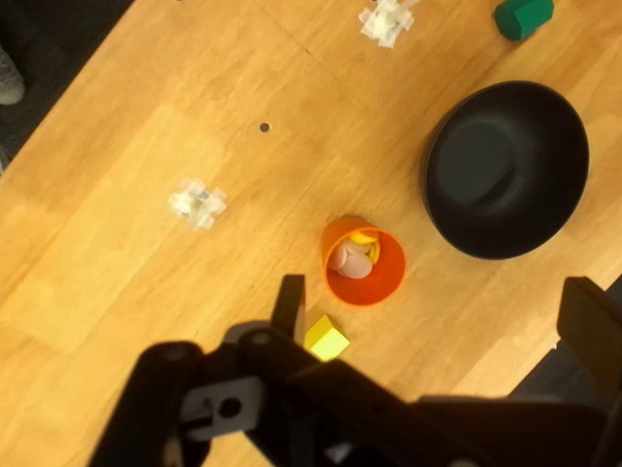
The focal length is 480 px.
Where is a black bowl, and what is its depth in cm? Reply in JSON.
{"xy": [508, 175], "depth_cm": 51.9}
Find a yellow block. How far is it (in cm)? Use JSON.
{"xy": [326, 338], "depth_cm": 51.0}
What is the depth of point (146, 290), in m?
0.484
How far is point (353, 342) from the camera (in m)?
0.549
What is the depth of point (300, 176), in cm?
48.0
